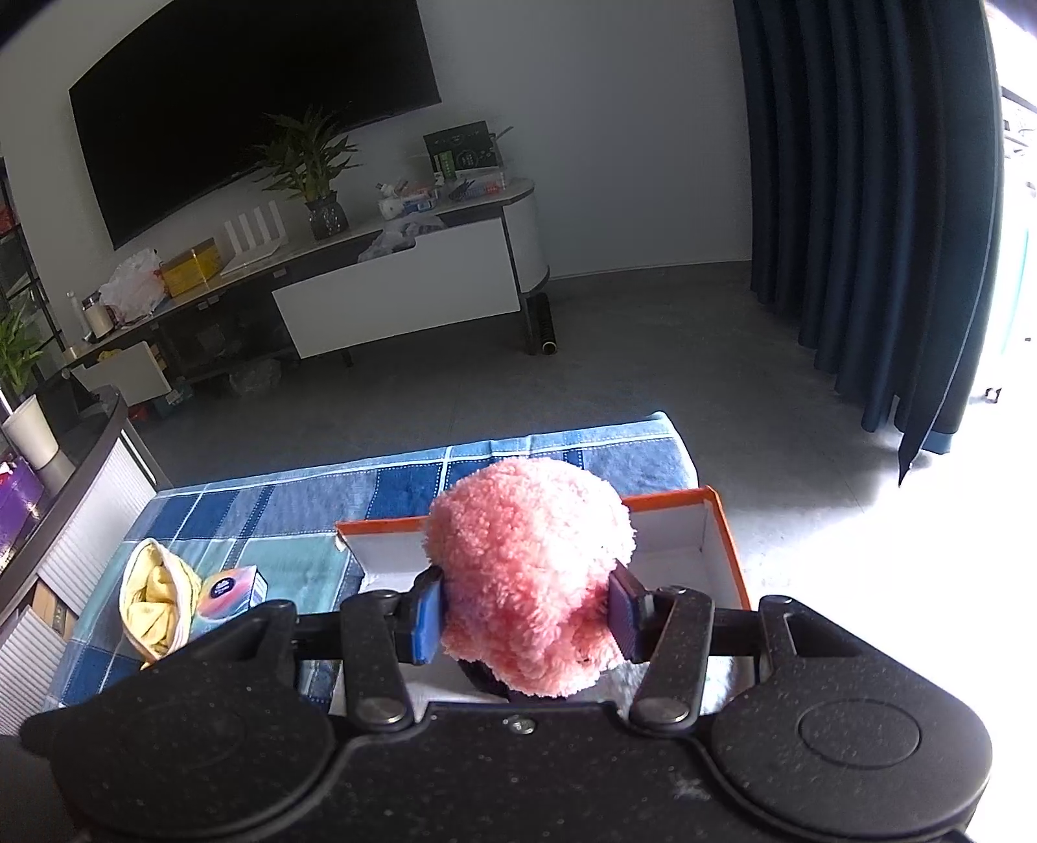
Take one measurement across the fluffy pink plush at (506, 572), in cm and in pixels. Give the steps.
Real span ≈ 4.2 cm
Opposite edges: (440, 566), (606, 583)
Apparent span = √((606 − 440)² + (583 − 566)²) = 167 px
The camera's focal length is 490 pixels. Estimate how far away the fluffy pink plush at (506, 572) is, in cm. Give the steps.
Depth = focal length × real span / apparent span = 490 × 4.2 / 167 = 12.3 cm
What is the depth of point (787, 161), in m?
0.897
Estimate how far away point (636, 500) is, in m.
0.257
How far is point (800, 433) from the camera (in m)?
0.856
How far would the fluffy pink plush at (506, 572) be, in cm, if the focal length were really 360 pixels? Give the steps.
Depth = focal length × real span / apparent span = 360 × 4.2 / 167 = 9.1 cm
